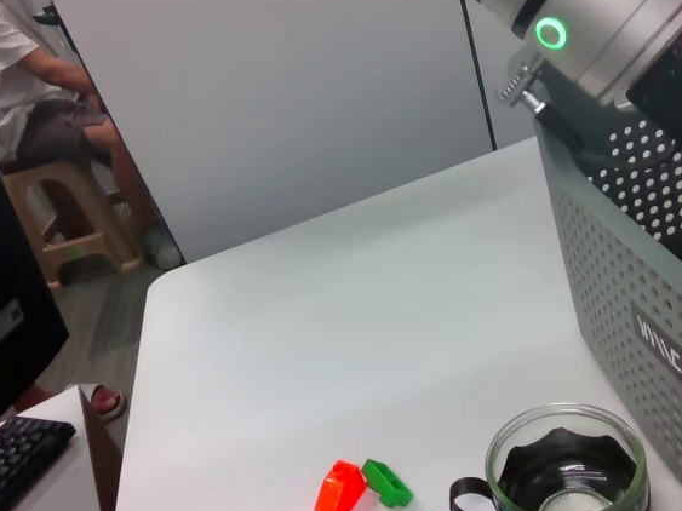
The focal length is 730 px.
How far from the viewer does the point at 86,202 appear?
2383mm

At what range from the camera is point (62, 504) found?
0.83m

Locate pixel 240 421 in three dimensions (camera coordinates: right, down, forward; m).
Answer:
(-0.073, 0.120, 0.530)

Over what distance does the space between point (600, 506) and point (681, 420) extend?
0.241ft

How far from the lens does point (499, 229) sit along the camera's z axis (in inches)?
24.86

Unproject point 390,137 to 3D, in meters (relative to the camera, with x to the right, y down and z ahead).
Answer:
(0.055, -0.132, 0.820)

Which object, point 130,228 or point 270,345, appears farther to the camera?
point 130,228

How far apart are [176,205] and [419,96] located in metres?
0.30

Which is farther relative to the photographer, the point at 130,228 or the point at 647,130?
the point at 130,228

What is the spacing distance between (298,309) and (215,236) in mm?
262

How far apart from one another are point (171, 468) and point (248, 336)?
0.459 ft

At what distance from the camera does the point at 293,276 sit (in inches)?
26.68

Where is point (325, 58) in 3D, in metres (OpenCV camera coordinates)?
(-0.016, -0.204, 0.768)

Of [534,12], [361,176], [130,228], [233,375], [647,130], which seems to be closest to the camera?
[534,12]

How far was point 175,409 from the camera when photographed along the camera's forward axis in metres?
0.57

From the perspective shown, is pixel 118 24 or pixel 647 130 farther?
pixel 118 24

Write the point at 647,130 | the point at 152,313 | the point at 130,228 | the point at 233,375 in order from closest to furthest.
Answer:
the point at 647,130 → the point at 233,375 → the point at 152,313 → the point at 130,228

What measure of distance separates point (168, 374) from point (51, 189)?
2.09 m

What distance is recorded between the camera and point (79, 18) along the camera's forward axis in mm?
721

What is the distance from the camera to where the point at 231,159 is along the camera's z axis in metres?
0.81

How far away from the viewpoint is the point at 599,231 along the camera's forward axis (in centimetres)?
34.2

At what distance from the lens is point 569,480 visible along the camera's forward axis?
390 millimetres

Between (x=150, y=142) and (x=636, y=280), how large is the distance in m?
0.59
